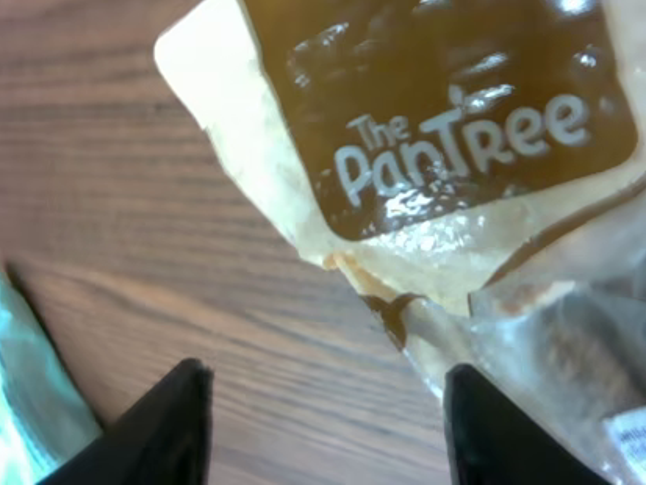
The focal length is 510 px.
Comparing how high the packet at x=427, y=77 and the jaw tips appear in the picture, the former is higher.
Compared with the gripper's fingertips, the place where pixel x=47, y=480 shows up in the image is lower.
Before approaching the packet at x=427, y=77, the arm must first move 2 cm to the right and 5 cm up.
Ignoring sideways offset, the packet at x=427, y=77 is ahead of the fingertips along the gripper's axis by 6 cm.
